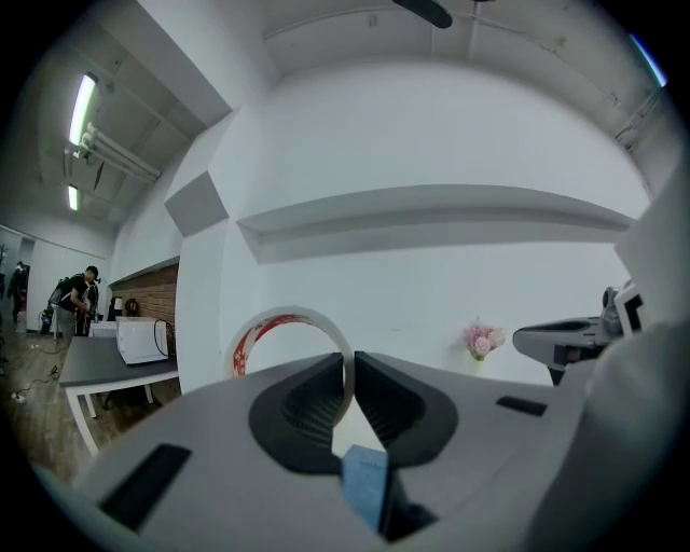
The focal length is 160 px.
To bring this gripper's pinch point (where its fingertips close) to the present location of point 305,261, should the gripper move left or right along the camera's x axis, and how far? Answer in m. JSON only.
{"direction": "left", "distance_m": 0.170}

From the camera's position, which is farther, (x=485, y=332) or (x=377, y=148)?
(x=377, y=148)

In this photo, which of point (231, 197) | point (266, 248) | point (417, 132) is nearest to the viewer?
point (417, 132)

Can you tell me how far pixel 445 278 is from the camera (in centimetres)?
51.3

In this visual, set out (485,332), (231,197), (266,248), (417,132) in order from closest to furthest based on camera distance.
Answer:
(485,332) < (417,132) < (231,197) < (266,248)

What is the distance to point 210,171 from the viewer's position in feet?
1.349

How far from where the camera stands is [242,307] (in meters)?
0.552

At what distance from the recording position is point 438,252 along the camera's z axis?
0.530m

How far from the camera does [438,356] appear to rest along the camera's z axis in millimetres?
479

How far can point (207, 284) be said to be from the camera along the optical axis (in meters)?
0.490

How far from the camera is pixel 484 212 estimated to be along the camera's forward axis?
509 mm

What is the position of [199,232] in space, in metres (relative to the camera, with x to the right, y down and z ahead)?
(-0.645, -0.195, 0.557)

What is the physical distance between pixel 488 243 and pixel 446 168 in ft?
1.048

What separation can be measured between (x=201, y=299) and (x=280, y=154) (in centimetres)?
65.4

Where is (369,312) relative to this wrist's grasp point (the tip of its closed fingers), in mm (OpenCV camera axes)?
(68, 69, 439)

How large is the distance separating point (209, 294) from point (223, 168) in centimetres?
47.7

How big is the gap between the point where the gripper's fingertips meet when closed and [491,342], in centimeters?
44.0

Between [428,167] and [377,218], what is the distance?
248 mm

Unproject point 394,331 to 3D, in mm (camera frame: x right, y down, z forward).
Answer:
(159, 186, 523)

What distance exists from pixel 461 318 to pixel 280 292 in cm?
68.0

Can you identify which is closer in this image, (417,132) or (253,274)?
(417,132)

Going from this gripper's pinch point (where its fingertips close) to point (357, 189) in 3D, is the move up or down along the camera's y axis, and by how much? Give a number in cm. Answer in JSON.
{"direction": "up", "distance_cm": 31.6}

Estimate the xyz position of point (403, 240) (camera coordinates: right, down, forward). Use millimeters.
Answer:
(204, -128, 559)

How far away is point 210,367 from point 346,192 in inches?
29.87

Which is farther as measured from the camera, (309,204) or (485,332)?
(309,204)

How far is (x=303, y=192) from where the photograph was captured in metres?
0.490

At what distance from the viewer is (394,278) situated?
549 mm
